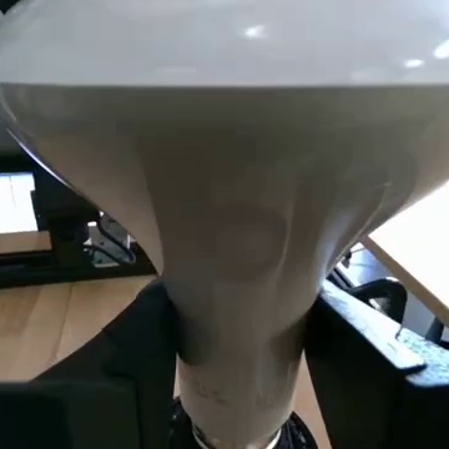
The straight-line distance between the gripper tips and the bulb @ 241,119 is 2.7 inches.
